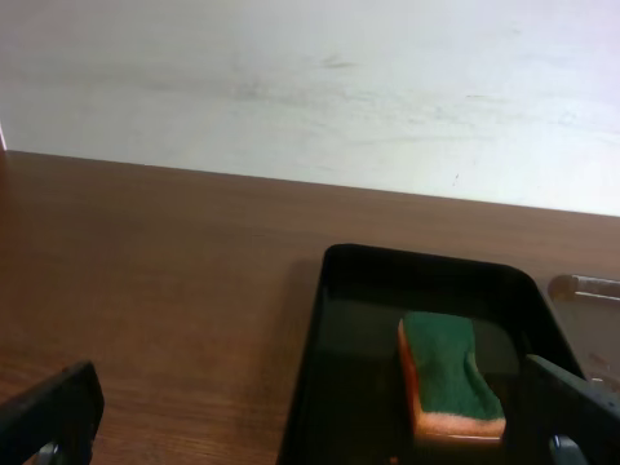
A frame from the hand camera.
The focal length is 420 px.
the spot at pixel (341, 160) camera depth (centimeters):
62
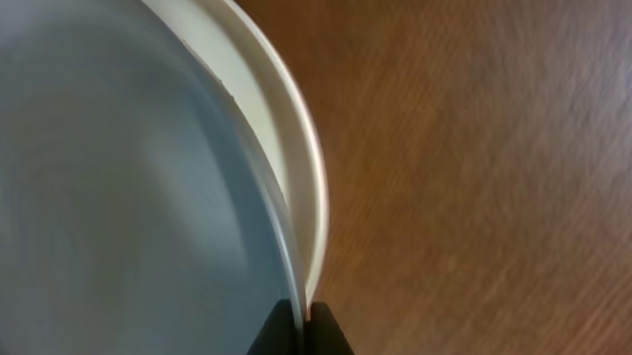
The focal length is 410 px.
the spot at pixel (387, 90) camera depth (centimeters):
16
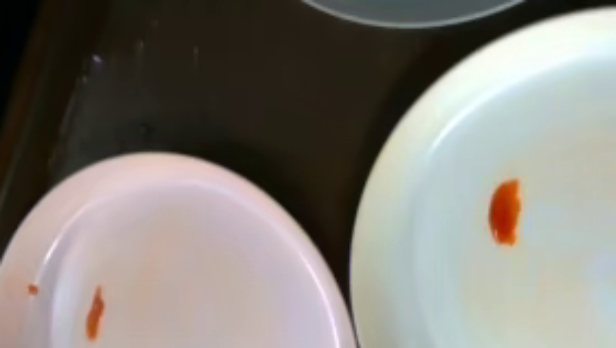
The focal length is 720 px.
the spot at pixel (408, 122) camera depth (centimeters):
28
